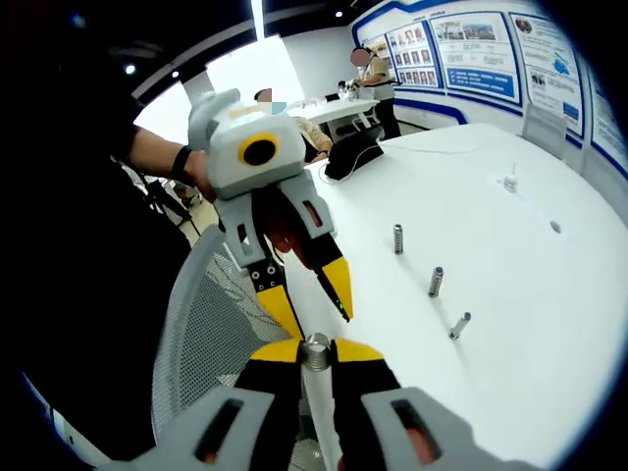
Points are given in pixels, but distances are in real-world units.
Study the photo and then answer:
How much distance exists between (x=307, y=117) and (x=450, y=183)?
6.243 ft

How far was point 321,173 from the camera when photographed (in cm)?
67.0

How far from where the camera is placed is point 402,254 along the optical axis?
335mm

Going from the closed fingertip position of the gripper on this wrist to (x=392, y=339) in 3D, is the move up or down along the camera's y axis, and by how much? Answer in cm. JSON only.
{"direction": "down", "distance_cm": 6.6}

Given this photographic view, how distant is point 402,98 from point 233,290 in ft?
12.829

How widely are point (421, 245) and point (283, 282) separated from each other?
28.1cm

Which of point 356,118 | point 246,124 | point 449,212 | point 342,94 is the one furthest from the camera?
point 342,94

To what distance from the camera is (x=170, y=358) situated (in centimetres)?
15.8

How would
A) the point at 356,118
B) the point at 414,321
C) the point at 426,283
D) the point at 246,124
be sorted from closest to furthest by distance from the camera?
1. the point at 246,124
2. the point at 414,321
3. the point at 426,283
4. the point at 356,118

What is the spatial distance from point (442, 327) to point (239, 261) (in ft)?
0.852

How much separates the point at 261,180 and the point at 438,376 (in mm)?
287

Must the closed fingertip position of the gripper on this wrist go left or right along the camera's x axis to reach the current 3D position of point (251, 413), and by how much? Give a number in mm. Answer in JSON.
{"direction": "left", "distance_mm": 24}

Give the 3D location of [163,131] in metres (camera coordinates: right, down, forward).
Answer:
(-3.227, -2.319, 2.929)

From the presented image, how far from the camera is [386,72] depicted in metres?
1.531

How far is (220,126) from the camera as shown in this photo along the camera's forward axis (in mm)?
108

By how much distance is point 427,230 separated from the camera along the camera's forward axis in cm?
35.6

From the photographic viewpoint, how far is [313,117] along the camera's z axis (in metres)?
1.773

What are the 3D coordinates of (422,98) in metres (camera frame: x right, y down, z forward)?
(1.604, -2.221, 2.295)

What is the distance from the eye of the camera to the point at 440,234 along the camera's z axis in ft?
1.110

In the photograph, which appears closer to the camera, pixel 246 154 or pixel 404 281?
pixel 246 154

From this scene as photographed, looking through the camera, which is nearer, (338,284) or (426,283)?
(338,284)

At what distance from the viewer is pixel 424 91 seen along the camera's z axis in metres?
2.161

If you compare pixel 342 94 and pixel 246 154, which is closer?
pixel 246 154

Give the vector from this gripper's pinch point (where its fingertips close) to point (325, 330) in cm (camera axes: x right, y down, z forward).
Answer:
(0.7, 6.5, 15.7)

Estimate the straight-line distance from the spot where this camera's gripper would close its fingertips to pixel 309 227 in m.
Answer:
0.083

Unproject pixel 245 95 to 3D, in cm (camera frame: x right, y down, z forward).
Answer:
(-145.0, -296.0, 318.6)

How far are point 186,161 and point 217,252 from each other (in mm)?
158
